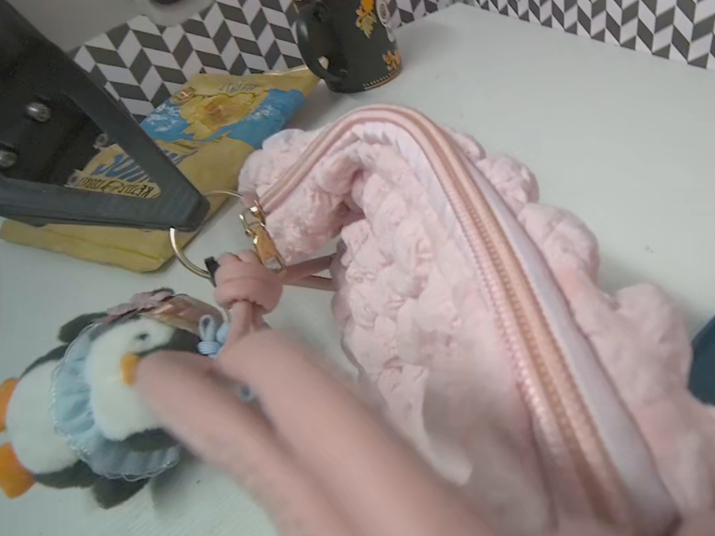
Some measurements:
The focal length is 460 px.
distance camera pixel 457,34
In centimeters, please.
About 61.6 cm.

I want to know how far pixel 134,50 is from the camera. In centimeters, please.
About 62.2 cm.

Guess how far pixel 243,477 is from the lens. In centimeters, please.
About 9.3 cm.

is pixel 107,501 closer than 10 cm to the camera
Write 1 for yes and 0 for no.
0

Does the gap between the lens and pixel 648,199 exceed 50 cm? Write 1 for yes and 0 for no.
0

